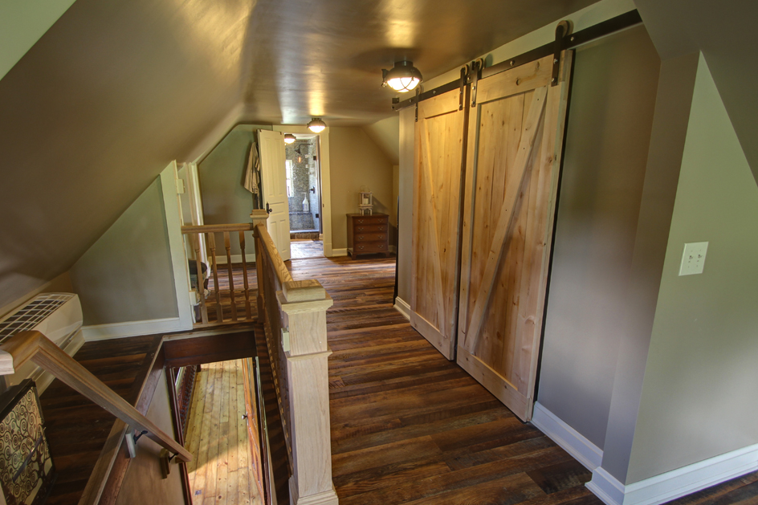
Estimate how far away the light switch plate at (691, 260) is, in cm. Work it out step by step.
Edge pixels: (696, 242), (690, 274)
Real span ≈ 12.3 cm
Apparent span = sqrt((696 - 690)^2 + (274 - 242)^2) = 33 px
Focal length ≈ 410 px
Depth = focal length * real span / apparent span = 410 * 12.3 / 33 = 152.8 cm
